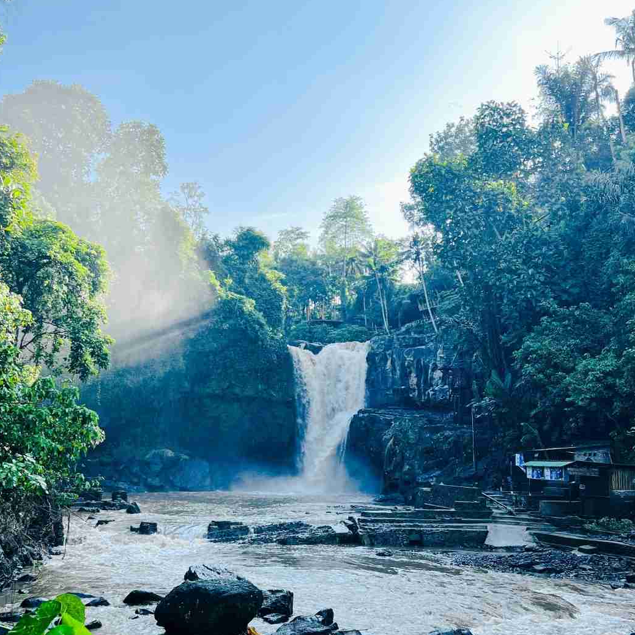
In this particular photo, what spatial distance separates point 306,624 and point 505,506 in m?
15.1

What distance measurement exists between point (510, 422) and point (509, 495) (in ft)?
16.0

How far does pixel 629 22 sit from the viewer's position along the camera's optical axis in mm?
31563

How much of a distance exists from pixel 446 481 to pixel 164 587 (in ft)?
68.8

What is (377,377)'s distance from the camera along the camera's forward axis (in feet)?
123

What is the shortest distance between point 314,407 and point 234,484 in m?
7.95

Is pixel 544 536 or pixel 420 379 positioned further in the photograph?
pixel 420 379

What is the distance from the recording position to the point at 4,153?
14.9m

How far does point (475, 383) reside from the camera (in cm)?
3129

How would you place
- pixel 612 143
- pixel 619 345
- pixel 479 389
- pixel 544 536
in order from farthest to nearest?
pixel 612 143
pixel 479 389
pixel 619 345
pixel 544 536

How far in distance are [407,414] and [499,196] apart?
14516mm

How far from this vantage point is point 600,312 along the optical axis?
82.5 ft

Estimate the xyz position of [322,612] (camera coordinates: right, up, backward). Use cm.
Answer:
(7, -406, -761)

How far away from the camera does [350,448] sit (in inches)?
1370

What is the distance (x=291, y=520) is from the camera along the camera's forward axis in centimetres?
1883

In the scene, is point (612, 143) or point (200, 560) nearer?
point (200, 560)

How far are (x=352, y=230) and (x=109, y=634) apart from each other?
6241cm

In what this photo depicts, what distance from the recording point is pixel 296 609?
8574mm

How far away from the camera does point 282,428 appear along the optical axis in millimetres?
38621

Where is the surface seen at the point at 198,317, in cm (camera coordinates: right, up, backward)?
(-820, -1, -3766)

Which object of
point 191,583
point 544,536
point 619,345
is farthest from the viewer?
point 619,345

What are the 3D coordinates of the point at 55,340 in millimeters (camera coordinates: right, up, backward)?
(-8366, -727, -17517)

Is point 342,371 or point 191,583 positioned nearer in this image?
point 191,583
